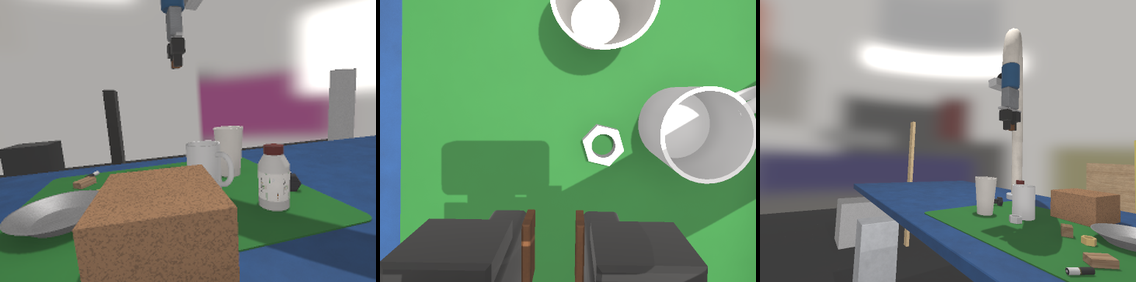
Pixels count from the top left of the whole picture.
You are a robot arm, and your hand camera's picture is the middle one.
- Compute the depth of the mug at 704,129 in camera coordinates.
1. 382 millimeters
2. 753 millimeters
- 1.
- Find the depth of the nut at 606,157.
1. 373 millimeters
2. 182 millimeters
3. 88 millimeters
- 1.
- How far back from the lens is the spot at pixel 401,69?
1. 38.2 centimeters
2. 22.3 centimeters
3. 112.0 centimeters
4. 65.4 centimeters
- 1.
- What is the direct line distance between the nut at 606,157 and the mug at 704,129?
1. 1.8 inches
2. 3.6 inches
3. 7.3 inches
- 2.
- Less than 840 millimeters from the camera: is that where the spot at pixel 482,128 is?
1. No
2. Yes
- 2.
